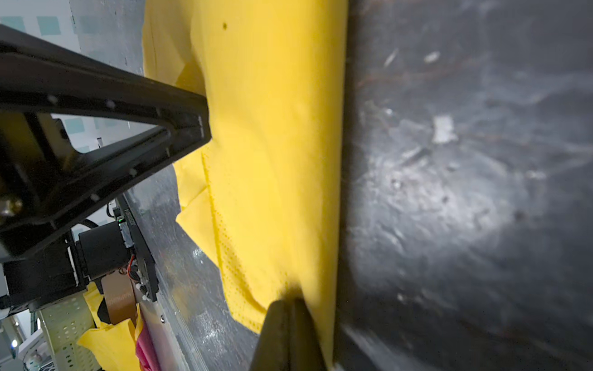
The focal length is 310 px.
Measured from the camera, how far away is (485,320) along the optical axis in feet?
0.180

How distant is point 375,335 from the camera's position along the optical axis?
0.260 feet

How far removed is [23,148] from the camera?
0.099m

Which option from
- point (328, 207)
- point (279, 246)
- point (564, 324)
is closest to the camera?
point (564, 324)

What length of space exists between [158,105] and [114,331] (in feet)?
2.478

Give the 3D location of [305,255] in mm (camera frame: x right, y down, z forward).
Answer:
(2, 16, 81)

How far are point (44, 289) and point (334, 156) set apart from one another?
424 mm

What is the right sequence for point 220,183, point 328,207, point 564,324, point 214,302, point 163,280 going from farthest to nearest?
1. point 163,280
2. point 214,302
3. point 220,183
4. point 328,207
5. point 564,324

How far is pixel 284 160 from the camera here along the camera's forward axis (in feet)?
0.243

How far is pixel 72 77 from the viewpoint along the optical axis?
89 millimetres

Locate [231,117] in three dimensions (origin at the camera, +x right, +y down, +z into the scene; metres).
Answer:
(-0.020, -0.020, 0.093)

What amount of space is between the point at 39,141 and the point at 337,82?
0.115m

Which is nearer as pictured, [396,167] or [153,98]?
[396,167]

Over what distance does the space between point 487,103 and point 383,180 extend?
2.4cm

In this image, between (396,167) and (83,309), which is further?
(83,309)

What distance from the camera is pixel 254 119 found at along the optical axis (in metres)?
0.081

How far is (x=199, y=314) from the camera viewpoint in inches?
9.34

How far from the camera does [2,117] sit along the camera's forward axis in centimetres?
9.1

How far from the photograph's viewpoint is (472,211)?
1.98 inches

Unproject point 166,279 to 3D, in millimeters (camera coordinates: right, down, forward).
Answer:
(-137, 89, 328)

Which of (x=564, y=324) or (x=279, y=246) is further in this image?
(x=279, y=246)

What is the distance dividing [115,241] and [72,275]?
60 millimetres
